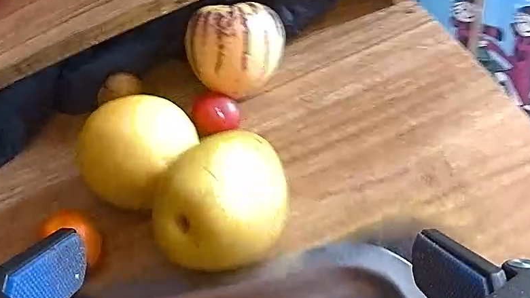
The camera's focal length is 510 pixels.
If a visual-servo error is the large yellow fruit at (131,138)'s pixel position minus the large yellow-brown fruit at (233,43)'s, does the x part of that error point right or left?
left
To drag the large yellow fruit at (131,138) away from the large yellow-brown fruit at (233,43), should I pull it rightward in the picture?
no
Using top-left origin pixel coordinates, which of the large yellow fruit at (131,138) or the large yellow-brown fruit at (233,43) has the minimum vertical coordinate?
the large yellow-brown fruit
